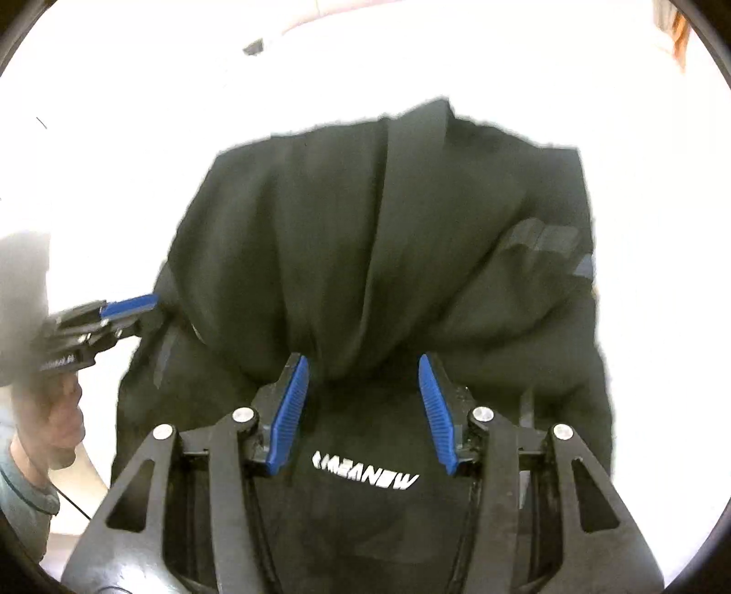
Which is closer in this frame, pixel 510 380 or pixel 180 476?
pixel 180 476

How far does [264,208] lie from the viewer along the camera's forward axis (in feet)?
0.54

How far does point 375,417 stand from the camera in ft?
0.59

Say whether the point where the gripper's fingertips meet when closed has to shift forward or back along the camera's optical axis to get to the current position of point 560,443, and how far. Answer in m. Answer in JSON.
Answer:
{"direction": "back", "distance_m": 0.075}

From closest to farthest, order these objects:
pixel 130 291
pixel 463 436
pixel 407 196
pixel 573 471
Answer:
pixel 573 471 < pixel 463 436 < pixel 407 196 < pixel 130 291

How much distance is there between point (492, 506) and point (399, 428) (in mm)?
140

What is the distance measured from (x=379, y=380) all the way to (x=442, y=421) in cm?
11.4

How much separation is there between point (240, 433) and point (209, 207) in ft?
0.54

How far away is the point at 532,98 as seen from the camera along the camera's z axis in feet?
1.00

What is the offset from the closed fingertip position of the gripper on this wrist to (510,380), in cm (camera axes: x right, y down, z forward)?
(9.7, 2.0, 3.2)

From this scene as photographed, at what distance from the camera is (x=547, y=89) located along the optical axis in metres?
0.31

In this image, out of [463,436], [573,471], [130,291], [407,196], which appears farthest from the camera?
[130,291]

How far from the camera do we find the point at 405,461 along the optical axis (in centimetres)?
16.2

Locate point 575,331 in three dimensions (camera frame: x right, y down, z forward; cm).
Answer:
(14.8, 2.5, 15.4)

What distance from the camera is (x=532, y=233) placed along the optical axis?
147mm

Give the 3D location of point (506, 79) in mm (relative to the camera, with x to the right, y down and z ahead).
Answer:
(257, -385, 341)

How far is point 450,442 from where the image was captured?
0.07 m

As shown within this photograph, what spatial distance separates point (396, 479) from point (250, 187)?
0.21m

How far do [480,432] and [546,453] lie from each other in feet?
0.07

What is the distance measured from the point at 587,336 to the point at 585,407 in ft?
0.17

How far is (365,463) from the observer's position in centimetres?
16.7

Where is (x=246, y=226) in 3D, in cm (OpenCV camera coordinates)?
(-7.3, -4.3, 16.3)

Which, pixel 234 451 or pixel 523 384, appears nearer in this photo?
pixel 234 451

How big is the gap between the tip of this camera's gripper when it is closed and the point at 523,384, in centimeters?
11.3

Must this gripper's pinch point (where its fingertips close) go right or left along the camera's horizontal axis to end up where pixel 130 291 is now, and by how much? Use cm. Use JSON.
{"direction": "left", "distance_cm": 44.5}

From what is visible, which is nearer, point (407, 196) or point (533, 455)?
point (533, 455)

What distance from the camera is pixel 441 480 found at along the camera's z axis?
0.15 meters
